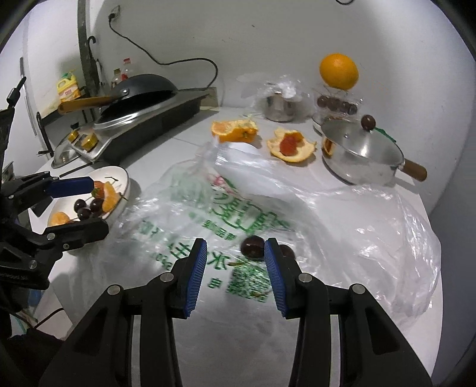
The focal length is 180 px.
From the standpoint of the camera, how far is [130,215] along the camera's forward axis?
0.219m

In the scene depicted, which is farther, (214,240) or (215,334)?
(214,240)

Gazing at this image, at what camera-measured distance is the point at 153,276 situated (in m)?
0.171

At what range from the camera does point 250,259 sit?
0.185 metres

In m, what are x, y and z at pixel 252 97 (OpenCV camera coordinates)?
(0.050, -0.323, 0.559)

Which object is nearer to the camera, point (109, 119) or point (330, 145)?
point (330, 145)

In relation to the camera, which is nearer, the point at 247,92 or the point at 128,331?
the point at 128,331

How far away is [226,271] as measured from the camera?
0.177 meters

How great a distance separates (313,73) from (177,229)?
1.770 ft

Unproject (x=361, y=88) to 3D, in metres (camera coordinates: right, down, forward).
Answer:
(0.362, -0.308, 0.381)

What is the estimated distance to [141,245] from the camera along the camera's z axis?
0.655 feet

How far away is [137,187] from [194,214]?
0.137 metres

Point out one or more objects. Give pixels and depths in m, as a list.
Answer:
- whole orange (339, 70): 0.282 m
- lidded steel pot (360, 154): 0.222 m
- wrapped metal cup (279, 103): 0.431 m

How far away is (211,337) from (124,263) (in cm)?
13.2

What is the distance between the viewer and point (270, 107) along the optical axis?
46.6cm

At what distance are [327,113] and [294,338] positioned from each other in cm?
44.0

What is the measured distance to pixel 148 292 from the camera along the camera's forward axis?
0.063 meters

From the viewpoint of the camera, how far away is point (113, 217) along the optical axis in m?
0.200
